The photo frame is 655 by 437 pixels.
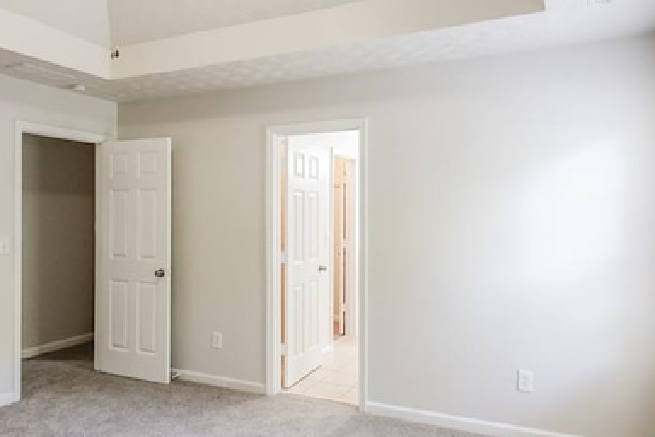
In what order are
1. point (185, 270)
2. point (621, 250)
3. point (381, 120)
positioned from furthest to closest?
point (185, 270), point (381, 120), point (621, 250)

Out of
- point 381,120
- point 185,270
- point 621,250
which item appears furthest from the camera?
point 185,270

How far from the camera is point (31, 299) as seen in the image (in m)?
5.17

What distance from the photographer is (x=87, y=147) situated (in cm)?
570

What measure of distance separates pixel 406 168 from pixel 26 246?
12.9ft

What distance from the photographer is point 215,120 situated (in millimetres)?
4253

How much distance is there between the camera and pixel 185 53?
11.8 ft

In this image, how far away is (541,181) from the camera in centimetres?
319

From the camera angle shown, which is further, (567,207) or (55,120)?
(55,120)

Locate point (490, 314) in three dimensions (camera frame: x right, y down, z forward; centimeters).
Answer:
(103, 61, 331)

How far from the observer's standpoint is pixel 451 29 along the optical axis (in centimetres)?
291

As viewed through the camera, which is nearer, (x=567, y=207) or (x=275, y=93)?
(x=567, y=207)

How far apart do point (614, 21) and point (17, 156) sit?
3949 mm

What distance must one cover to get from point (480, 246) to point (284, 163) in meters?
1.66

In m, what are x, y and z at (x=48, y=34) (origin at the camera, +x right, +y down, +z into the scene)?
(-1.82, -1.19, 3.43)

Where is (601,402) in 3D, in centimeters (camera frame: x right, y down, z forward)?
(159, 107, 305)

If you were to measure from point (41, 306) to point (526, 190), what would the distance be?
4.71m

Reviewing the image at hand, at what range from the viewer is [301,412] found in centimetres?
366

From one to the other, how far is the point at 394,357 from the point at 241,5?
8.20 feet

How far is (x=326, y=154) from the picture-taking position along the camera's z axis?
4979 millimetres

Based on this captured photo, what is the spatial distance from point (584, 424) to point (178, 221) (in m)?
3.30

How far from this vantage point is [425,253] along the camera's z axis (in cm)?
349

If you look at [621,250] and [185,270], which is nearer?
[621,250]
